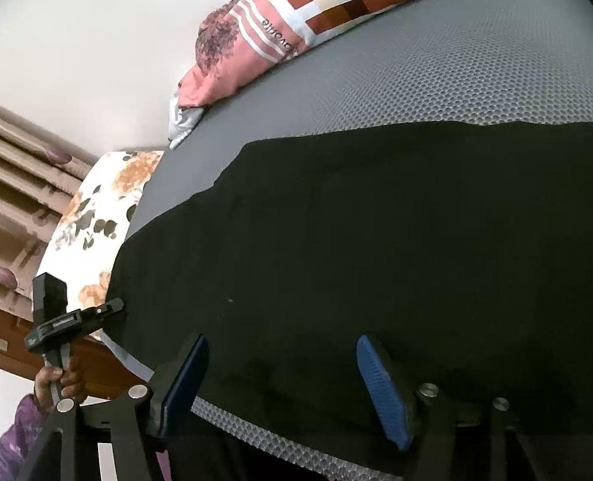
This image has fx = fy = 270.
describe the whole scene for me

A black piece of fabric is spread over a grey, mesh-textured bed surface, with patterned pillows or bedding along the far side. A hand with a purple sleeve holds a black gripper device at the left, near the edge of the fabric. Curtains and a pale wall are in the background, and the camera's own gripper jaws show at the bottom.

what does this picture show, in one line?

A gripper's view of black fabric laid out on a grey mesh-textured bed, with a second hand-held gripper at the left.

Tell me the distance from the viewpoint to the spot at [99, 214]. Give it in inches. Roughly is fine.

25 in.

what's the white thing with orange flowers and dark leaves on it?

It looks like a floral pillow.

